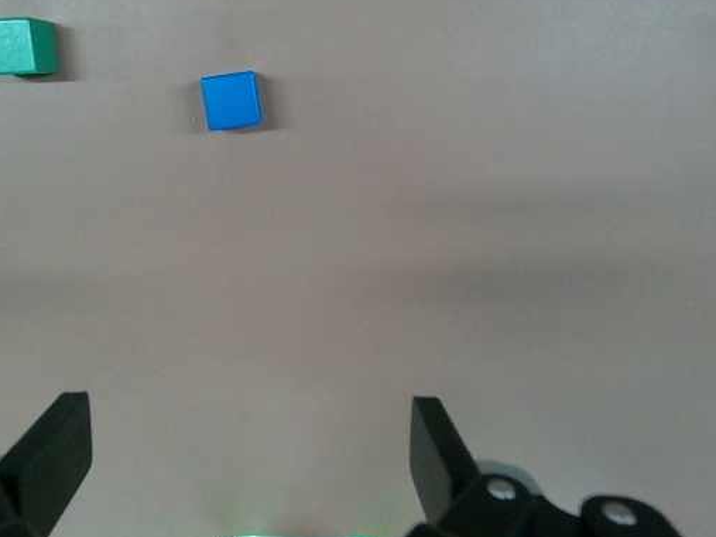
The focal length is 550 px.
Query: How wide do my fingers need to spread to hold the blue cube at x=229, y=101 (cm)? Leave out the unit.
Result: 5.2
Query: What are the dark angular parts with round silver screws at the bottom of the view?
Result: They are part of the gripper's fingers.
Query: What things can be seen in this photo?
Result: A blue cube, a green block, black gripper fingers and a plain grey surface.
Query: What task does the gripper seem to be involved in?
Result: It seems to be getting ready to pick up blocks from a flat surface.
